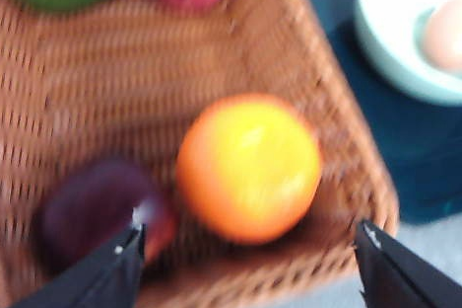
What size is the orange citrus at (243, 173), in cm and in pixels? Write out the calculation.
True span ≈ 7.5 cm
Edges: (202, 221), (296, 113)
Span in the image = sqrt((296 - 202)^2 + (221 - 113)^2) = 143 px
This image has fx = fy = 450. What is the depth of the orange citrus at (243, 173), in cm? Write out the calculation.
Depth = focal length * true span / span in the image = 450 * 7.5 / 143 = 23.6 cm
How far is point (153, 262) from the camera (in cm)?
24.1
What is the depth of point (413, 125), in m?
0.330
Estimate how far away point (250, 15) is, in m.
0.306
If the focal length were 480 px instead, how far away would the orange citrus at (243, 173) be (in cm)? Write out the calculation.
Depth = focal length * true span / span in the image = 480 * 7.5 / 143 = 25.2 cm
